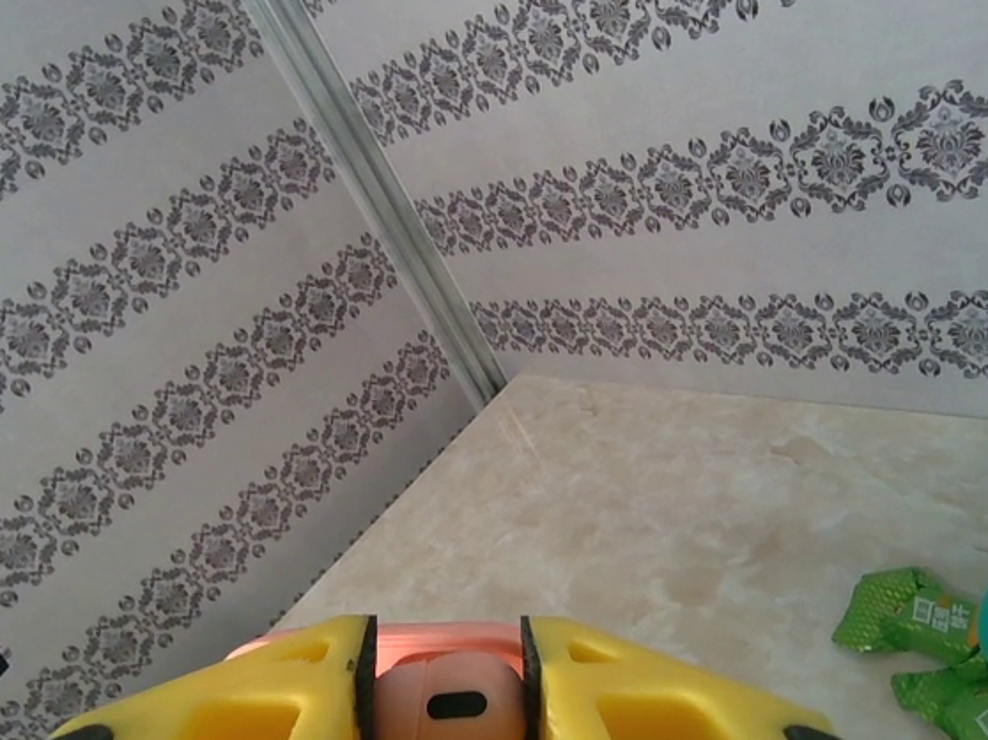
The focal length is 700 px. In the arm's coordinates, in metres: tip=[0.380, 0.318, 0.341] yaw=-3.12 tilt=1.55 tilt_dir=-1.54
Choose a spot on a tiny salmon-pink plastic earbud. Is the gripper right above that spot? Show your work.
Tiny salmon-pink plastic earbud: pixel (450, 719)
Going straight down, the gripper lands at: (453, 652)
Offset right in the picture ≈ 0.000 m
Offset up in the picture ≈ -0.011 m
Picture right, in the arm's axes = (cos(yaw), sin(yaw)) = (cos(-3.12), sin(-3.12)) = (-1.000, -0.022)
Picture up, in the arm's axes = (-sin(yaw), cos(yaw)) = (0.022, -1.000)
Move = offset right × picture right + offset up × picture up = 0.000 × (-1.000, -0.022) + (-0.011) × (0.022, -1.000) = (0.000, 0.011) m
Target = tip + move = (0.380, 0.318) + (0.000, 0.011) = (0.380, 0.329) m
Length of the move = √(0.000² + 0.011²) = 0.011 m
Lined up (within 0.02 m)? 0.011 < 0.02, so yes
